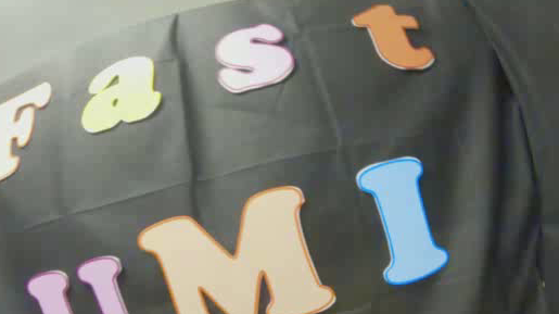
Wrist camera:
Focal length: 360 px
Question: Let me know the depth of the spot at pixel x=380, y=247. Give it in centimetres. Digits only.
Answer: 71.7

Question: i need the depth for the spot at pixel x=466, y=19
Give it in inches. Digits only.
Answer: 40.2

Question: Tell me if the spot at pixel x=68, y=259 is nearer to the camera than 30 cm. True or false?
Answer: false

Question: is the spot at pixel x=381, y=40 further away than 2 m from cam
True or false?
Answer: false

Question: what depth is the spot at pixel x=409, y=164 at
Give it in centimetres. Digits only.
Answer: 79.1

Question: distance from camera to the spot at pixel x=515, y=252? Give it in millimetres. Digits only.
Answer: 745

